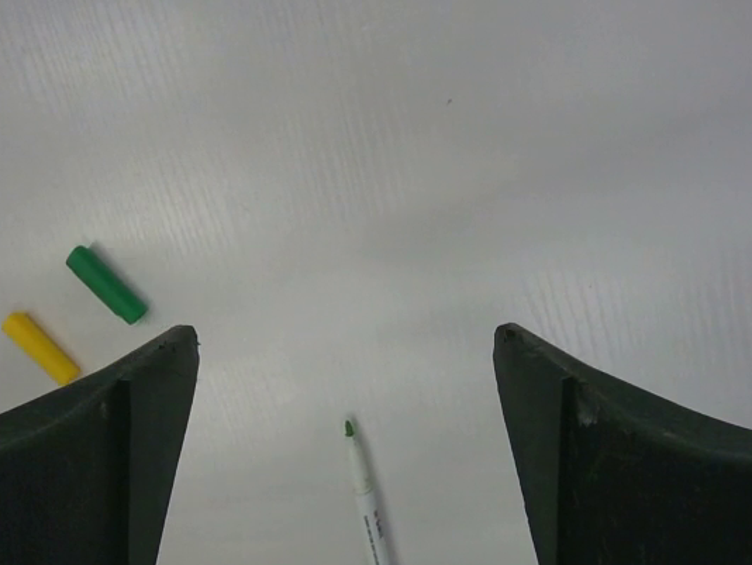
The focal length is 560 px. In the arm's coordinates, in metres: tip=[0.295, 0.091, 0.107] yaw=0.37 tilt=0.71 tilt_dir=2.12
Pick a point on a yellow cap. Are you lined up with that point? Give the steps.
Yellow cap: at (24, 333)
Going straight down, the gripper lands at: (380, 273)
Offset right in the image ≈ -0.170 m
Offset up in the image ≈ -0.031 m
Image right, in the arm's axes = (cos(yaw), sin(yaw)) = (cos(0.37), sin(0.37)) = (0.932, 0.362)
Image up, in the arm's axes = (-sin(yaw), cos(yaw)) = (-0.362, 0.932)
Move = offset right × image right + offset up × image up = -0.170 × (0.932, 0.362) + (-0.031) × (-0.362, 0.932) = (-0.147, -0.090) m
Goal = tip + move = (0.295, 0.091) + (-0.147, -0.090) = (0.148, 0.001) m
Distance to move = √((-0.147)² + (-0.090)²) = 0.172 m
Lined up (within 0.02 m)? 0.172 ≥ 0.02, so no
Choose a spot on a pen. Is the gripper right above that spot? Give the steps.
Pen: at (365, 496)
Going straight down, the gripper lands at: (380, 273)
Offset right in the image ≈ -0.006 m
Offset up in the image ≈ -0.108 m
Image right, in the arm's axes = (cos(yaw), sin(yaw)) = (cos(0.37), sin(0.37)) = (0.932, 0.362)
Image up, in the arm's axes = (-sin(yaw), cos(yaw)) = (-0.362, 0.932)
Move = offset right × image right + offset up × image up = -0.006 × (0.932, 0.362) + (-0.108) × (-0.362, 0.932) = (0.034, -0.103) m
Goal = tip + move = (0.295, 0.091) + (0.034, -0.103) = (0.329, -0.012) m
Distance to move = √(0.034² + (-0.103)²) = 0.108 m
Lined up (within 0.02 m)? 0.108 ≥ 0.02, so no
